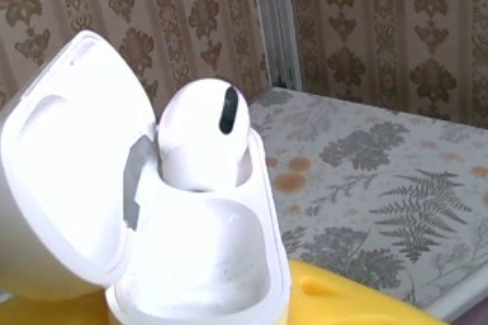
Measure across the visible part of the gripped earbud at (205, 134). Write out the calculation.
Physical size ≈ 1.5 cm
Edge pixels: (158, 134), (247, 134)
Size in the image = 247 - 158 = 89 px
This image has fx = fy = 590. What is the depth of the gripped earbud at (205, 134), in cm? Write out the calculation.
Distance from the camera = focal length * physical size / size in the image = 590 * 1.5 / 89 = 9.9 cm
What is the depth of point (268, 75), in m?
1.03
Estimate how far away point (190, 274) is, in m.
0.07
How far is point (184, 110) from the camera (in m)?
0.09
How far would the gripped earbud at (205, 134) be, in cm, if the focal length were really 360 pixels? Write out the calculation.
Distance from the camera = focal length * physical size / size in the image = 360 * 1.5 / 89 = 6.1 cm
